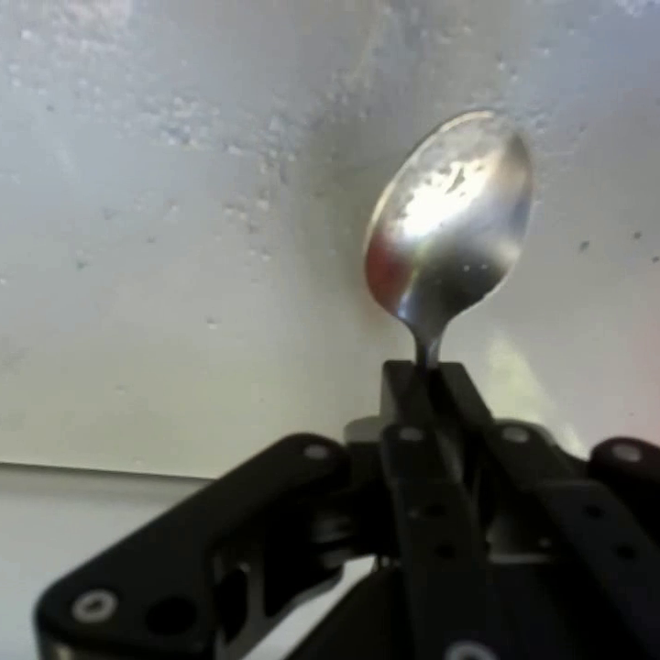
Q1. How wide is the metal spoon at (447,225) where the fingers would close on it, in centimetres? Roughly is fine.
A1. Roughly 5 cm.

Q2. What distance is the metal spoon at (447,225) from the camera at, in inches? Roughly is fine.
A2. Looks like 6 in.

